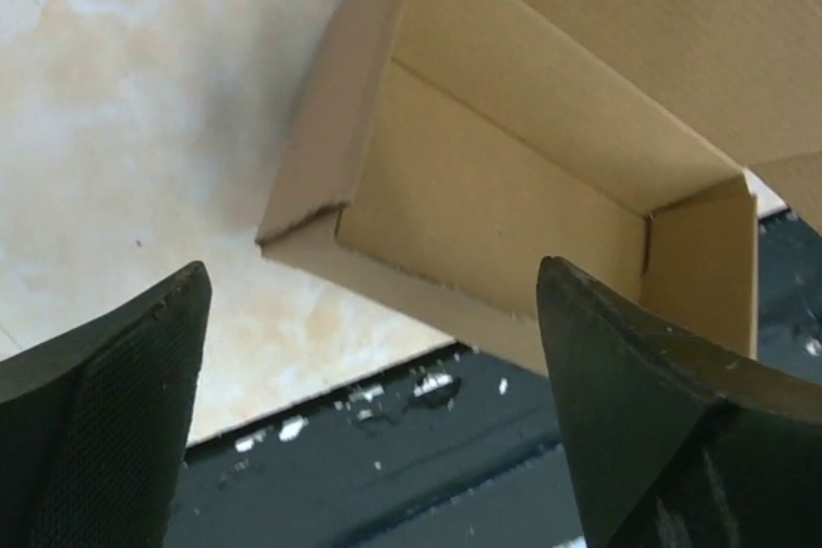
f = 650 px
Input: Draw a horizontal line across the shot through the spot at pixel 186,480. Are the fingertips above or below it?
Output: Above.
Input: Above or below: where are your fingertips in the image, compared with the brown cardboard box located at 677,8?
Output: Below.
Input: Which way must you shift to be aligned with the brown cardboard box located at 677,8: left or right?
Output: Right.
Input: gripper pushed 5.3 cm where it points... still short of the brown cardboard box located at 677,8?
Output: Yes.
